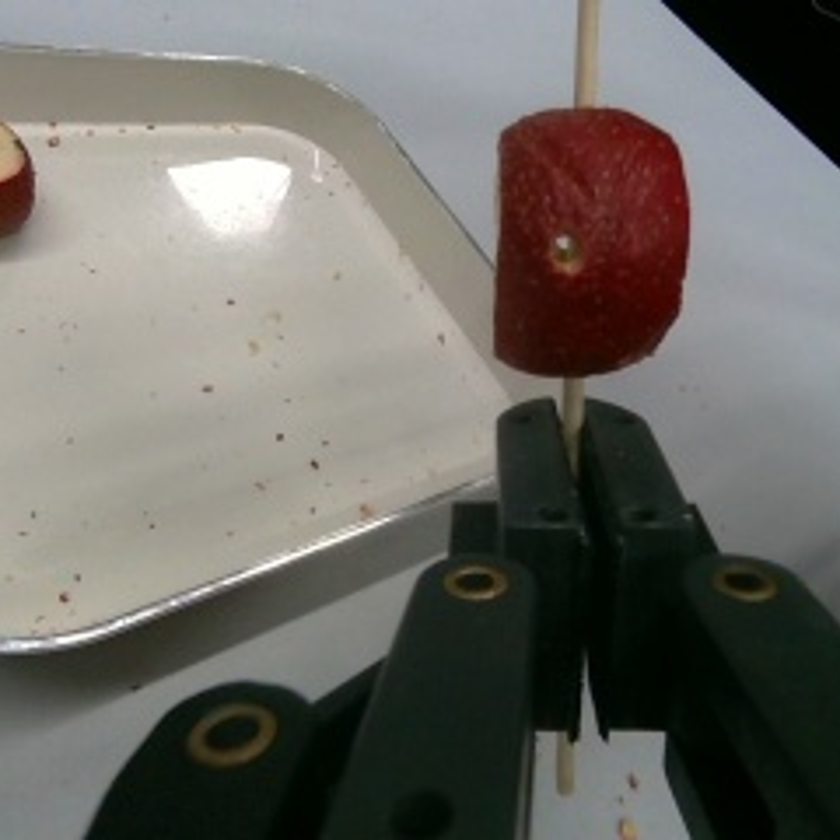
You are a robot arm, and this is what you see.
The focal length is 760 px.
From this photo, how wide is the red fruit located at 593,187?
Answer:
About 0.8 in
What depth would a depth sensor at the camera report for the tray located at 106,407?
Answer:
About 6.0 in
